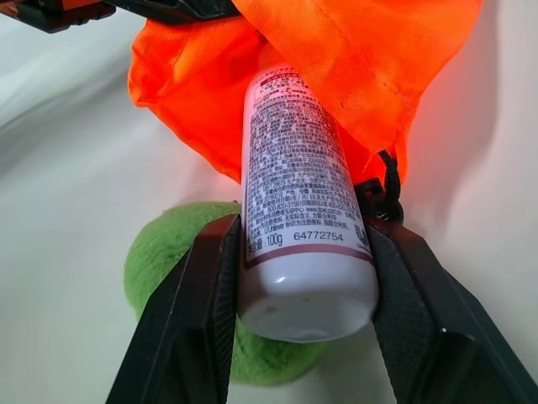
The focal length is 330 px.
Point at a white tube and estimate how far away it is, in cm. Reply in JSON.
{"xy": [308, 282], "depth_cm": 7.0}
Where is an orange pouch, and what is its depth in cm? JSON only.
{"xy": [368, 56], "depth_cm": 9.4}
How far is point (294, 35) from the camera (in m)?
0.097
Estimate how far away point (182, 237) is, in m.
0.107
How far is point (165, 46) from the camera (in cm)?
12.4
